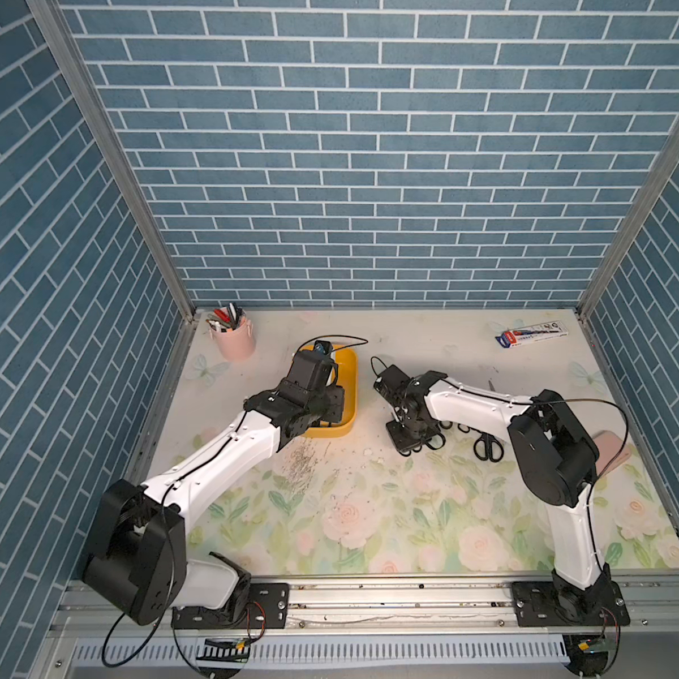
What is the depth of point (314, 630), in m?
0.73
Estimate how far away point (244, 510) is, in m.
0.87
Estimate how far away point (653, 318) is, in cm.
98.0
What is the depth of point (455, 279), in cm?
119.1
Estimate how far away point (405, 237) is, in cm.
107.4
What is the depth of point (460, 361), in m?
1.12
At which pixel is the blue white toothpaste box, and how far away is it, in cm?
(537, 332), 116.7 cm
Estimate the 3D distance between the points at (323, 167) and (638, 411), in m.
0.96
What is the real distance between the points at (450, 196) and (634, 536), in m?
0.83
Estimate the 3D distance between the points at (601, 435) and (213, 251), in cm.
106.7
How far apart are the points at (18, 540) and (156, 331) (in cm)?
56.3
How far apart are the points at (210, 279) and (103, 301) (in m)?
0.34
